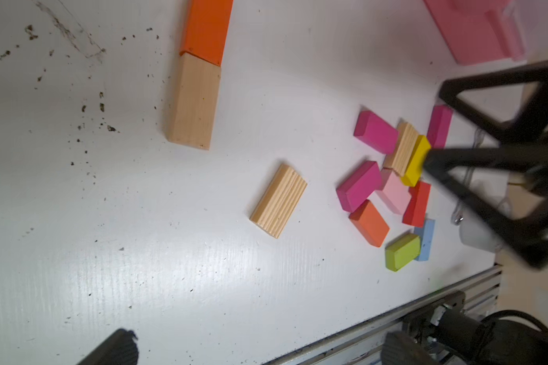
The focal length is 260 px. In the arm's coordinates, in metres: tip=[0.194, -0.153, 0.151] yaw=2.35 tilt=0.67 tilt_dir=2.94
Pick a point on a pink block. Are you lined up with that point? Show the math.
Pink block: pixel (363, 182)
Where the gripper would land if it went straight down: (166, 244)
Error right in the picture ~ 0.212 m
Error up in the picture ~ 0.038 m
Picture right, in the arm's axes = (cos(yaw), sin(yaw)) = (cos(2.35), sin(2.35)) = (-0.703, 0.711)
Picture up, in the arm's axes = (-sin(yaw), cos(yaw)) = (-0.711, -0.703)
Move = error right * picture right + error up * picture up = 0.212 * (-0.703, 0.711) + 0.038 * (-0.711, -0.703) = (-0.176, 0.124) m
New position = tip + move = (0.194, -0.153) + (-0.176, 0.124) = (0.018, -0.029) m
Length of the move = sqrt((-0.176)**2 + 0.124**2) = 0.215 m
Lined up (within 0.02 m)? 0.215 >= 0.02, so no
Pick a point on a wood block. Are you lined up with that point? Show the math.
Wood block: pixel (274, 210)
Where the gripper would land if it went straight down: (166, 244)
Error right in the picture ~ 0.095 m
Error up in the picture ~ 0.019 m
Picture right, in the arm's axes = (cos(yaw), sin(yaw)) = (cos(2.35), sin(2.35)) = (-0.703, 0.711)
Picture up, in the arm's axes = (-sin(yaw), cos(yaw)) = (-0.711, -0.703)
Move = error right * picture right + error up * picture up = 0.095 * (-0.703, 0.711) + 0.019 * (-0.711, -0.703) = (-0.080, 0.054) m
New position = tip + move = (0.194, -0.153) + (-0.080, 0.054) = (0.114, -0.099) m
Length of the move = sqrt((-0.080)**2 + 0.054**2) = 0.097 m
Lined up (within 0.02 m)? 0.097 >= 0.02, so no
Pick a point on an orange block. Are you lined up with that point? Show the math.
Orange block: pixel (211, 2)
Where the gripper would land if it went straight down: (166, 244)
Error right in the picture ~ 0.034 m
Error up in the picture ~ 0.168 m
Picture right, in the arm's axes = (cos(yaw), sin(yaw)) = (cos(2.35), sin(2.35)) = (-0.703, 0.711)
Picture up, in the arm's axes = (-sin(yaw), cos(yaw)) = (-0.711, -0.703)
Move = error right * picture right + error up * picture up = 0.034 * (-0.703, 0.711) + 0.168 * (-0.711, -0.703) = (-0.143, -0.094) m
New position = tip + move = (0.194, -0.153) + (-0.143, -0.094) = (0.051, -0.247) m
Length of the move = sqrt((-0.143)**2 + (-0.094)**2) = 0.171 m
Lined up (within 0.02 m)? 0.171 >= 0.02, so no
